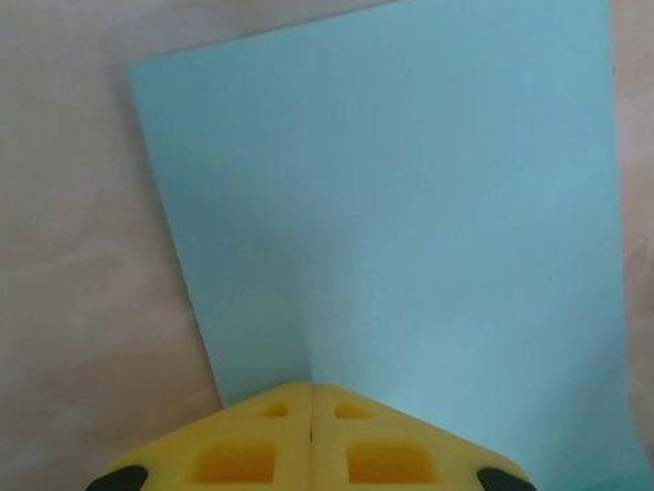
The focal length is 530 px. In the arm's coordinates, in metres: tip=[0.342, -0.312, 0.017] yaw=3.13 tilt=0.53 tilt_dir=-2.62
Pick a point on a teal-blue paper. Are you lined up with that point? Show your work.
Teal-blue paper: at (388, 177)
Spot straight below the gripper: (309, 407)
Offset right in the picture ~ 0.015 m
Offset up in the picture ~ 0.040 m
Picture right, in the arm's axes = (cos(yaw), sin(yaw)) = (cos(3.13), sin(3.13)) = (-1.000, 0.012)
Picture up, in the arm's axes = (-sin(yaw), cos(yaw)) = (-0.012, -1.000)
Move = offset right * picture right + offset up * picture up = 0.015 * (-1.000, 0.012) + 0.040 * (-0.012, -1.000) = (-0.015, -0.040) m
Target = tip + move = (0.342, -0.312) + (-0.015, -0.040) = (0.327, -0.352) m
Distance to move = sqrt((-0.015)**2 + (-0.040)**2) = 0.043 m
Lined up (within 0.02 m)? 0.043 >= 0.02, so no
